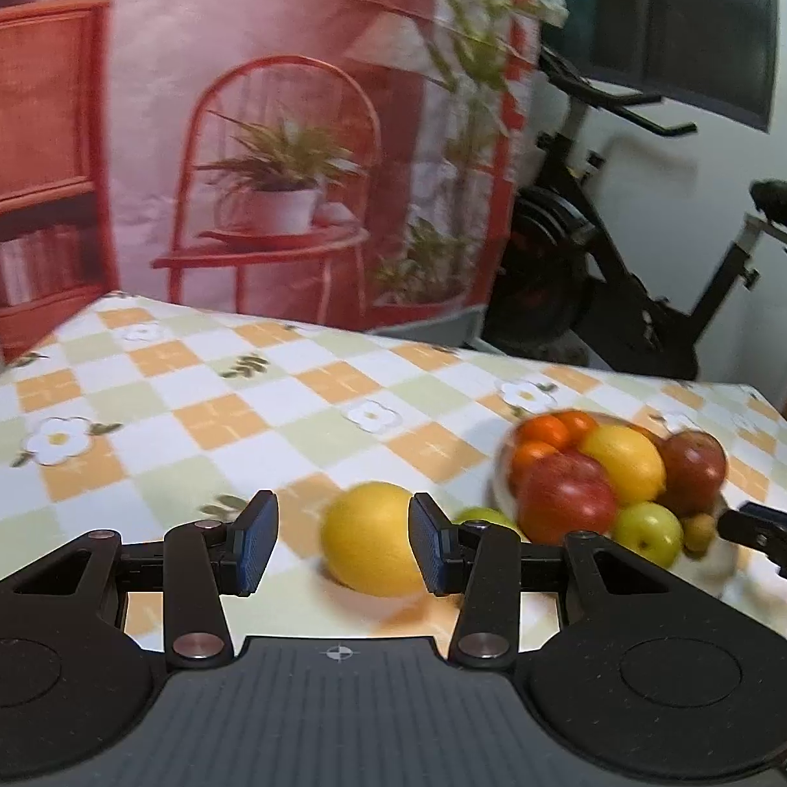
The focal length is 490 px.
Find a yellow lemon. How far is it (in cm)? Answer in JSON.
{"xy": [366, 548], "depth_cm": 21.4}
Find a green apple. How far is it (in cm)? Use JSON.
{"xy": [647, 528], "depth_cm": 22.8}
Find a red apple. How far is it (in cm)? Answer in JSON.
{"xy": [564, 495], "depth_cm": 23.2}
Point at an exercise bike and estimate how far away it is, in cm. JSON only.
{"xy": [546, 293], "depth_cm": 130.6}
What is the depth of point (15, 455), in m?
0.287
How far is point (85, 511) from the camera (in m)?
0.259
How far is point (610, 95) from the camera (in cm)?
82.0
